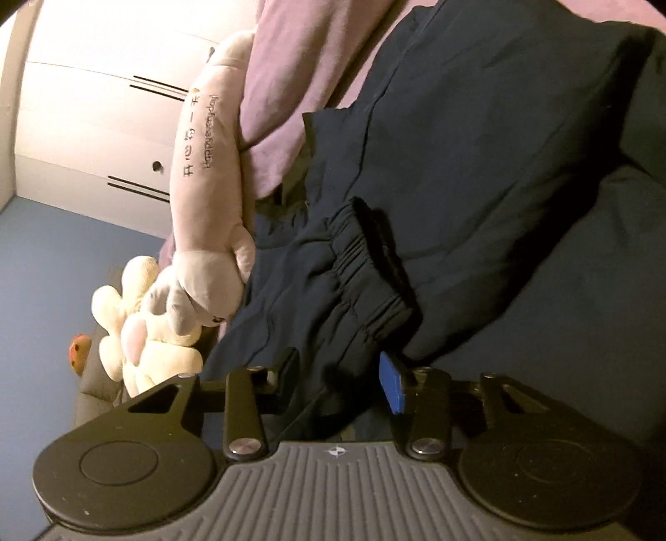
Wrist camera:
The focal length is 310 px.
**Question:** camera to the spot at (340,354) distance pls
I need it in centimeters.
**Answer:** Roughly 15.0 centimeters

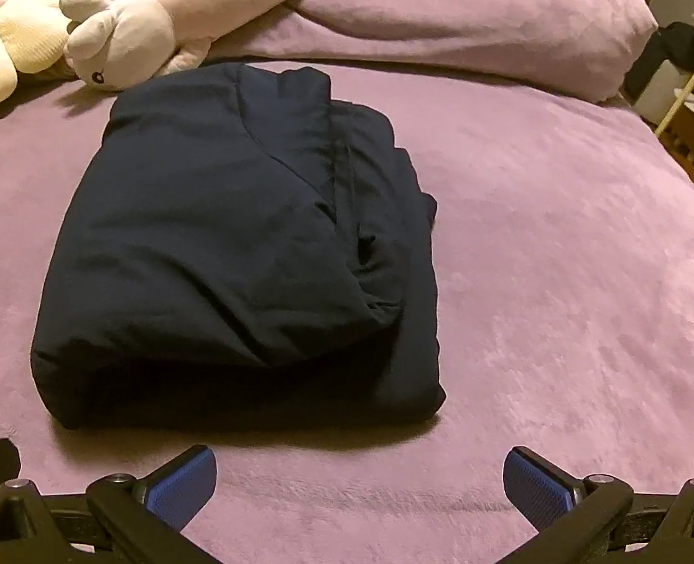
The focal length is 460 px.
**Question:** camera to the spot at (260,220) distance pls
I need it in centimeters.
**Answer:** Roughly 24.3 centimeters

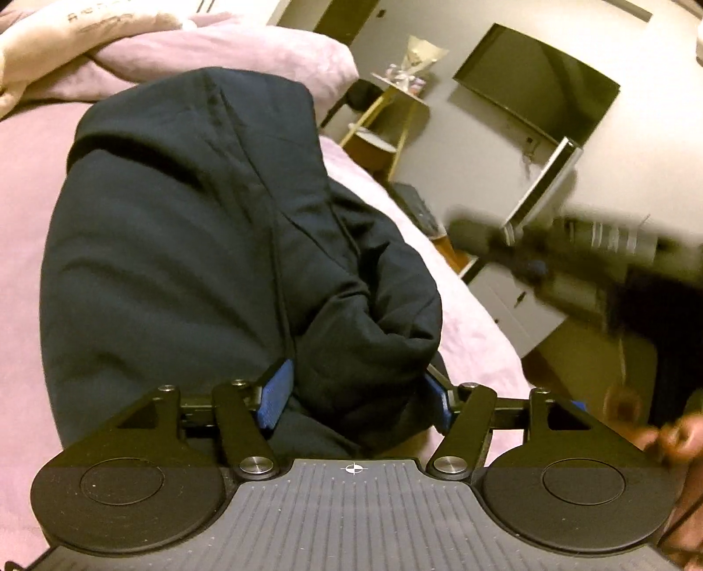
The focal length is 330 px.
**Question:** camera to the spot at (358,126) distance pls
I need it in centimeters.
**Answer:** Roughly 192.2 centimeters

